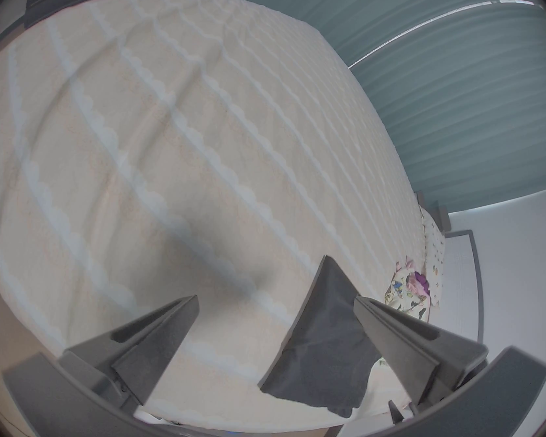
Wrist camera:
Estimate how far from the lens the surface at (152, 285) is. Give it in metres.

0.113 metres.

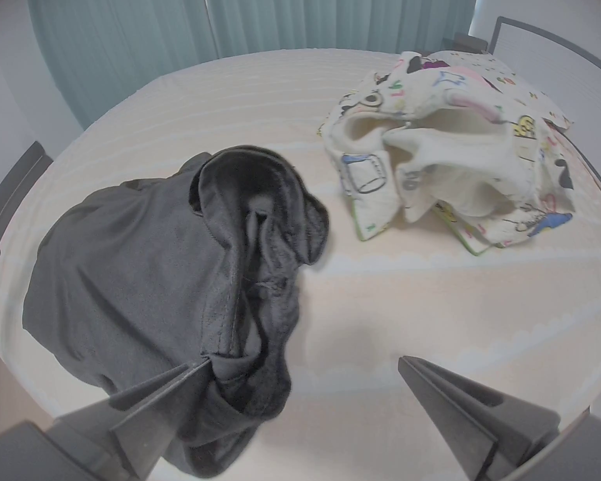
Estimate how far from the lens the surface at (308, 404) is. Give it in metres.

0.089 metres.

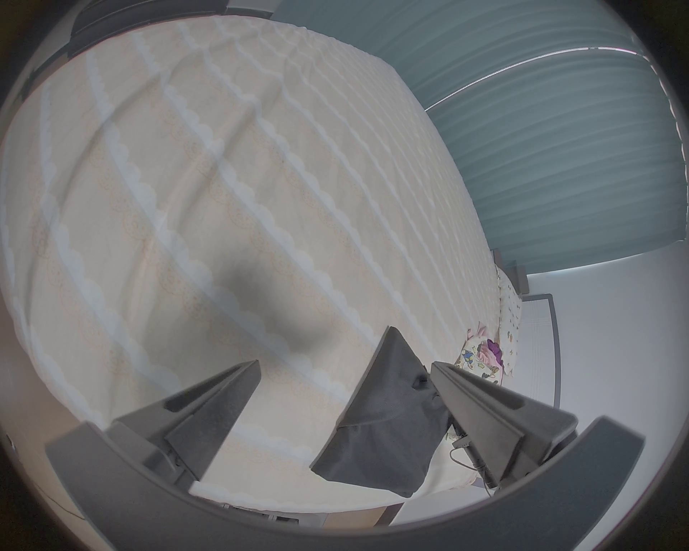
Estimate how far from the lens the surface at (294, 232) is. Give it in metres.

0.178 metres.

